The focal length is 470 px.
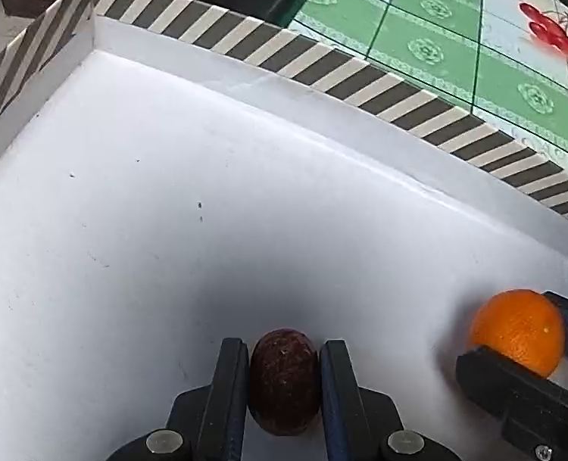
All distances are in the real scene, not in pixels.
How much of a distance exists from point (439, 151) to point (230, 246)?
83mm

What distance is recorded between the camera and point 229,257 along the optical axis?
14.2 centimetres

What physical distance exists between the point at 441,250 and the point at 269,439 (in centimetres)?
8.8

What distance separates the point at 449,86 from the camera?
22.0 centimetres

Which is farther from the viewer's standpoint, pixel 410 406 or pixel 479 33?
pixel 479 33

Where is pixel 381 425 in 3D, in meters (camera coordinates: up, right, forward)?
(-0.039, 0.020, 0.087)

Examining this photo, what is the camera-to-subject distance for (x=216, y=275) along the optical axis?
5.44 inches

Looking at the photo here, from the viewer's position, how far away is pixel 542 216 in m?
0.17

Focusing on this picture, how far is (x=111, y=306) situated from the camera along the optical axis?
12.7 cm

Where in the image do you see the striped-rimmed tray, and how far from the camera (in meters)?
[363, 76], 0.152 meters

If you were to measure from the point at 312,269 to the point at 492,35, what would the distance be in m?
0.21

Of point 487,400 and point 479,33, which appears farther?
point 479,33

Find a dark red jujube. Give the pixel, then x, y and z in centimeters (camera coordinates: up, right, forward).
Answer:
[285, 390], at (-4.0, 0.0, 11.3)

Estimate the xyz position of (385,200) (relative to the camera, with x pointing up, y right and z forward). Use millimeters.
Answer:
(11, 36, 164)

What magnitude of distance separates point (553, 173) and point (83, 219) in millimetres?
164

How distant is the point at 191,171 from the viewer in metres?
0.15

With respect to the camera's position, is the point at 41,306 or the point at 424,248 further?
the point at 424,248

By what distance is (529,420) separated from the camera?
0.321ft

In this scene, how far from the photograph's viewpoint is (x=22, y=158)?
0.458 ft
